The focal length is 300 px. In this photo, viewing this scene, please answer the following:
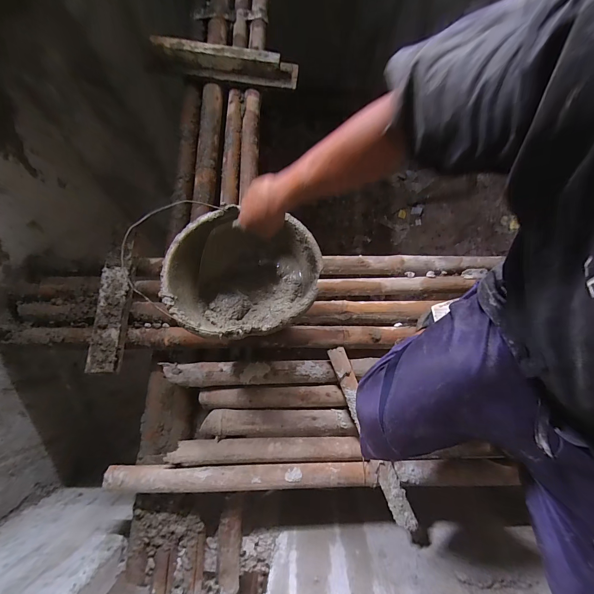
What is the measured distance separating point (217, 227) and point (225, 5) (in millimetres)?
993

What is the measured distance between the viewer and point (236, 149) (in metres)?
0.878

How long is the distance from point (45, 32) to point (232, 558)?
4.673 feet

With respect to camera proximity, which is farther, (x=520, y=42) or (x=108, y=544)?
(x=108, y=544)

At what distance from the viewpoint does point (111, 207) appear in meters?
1.170

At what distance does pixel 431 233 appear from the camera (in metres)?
2.370

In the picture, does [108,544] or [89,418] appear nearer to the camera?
[108,544]

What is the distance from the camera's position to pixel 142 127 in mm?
1292

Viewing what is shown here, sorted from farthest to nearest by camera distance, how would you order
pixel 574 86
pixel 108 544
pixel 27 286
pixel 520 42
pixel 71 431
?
pixel 71 431
pixel 27 286
pixel 108 544
pixel 520 42
pixel 574 86

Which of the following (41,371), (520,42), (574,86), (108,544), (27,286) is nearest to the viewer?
(574,86)

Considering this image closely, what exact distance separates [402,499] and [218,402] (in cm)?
44.9

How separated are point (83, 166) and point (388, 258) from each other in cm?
106.1

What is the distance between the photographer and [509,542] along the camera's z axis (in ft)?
2.219

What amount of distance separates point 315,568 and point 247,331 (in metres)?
0.499

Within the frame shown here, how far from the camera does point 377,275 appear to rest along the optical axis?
0.754 m

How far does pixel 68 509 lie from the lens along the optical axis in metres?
0.800

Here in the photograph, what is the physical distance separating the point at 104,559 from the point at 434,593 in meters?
0.646

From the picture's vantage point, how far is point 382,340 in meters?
0.713

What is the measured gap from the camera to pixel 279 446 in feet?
2.193

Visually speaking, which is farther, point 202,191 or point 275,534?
point 202,191

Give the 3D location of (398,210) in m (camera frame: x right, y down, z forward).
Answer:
(0.812, -0.690, 2.399)

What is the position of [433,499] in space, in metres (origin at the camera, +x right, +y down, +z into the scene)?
(0.366, 0.543, 0.802)

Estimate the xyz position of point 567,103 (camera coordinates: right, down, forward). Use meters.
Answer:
(0.148, -0.106, 0.164)
